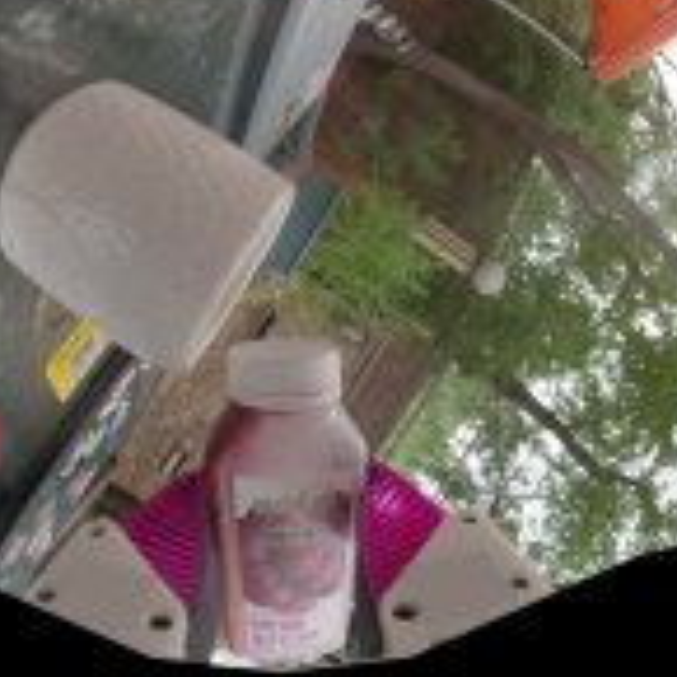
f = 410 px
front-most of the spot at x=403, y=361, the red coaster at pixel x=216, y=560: Not in this picture.
distance from camera to the white cup at pixel x=142, y=217: 0.4 feet.
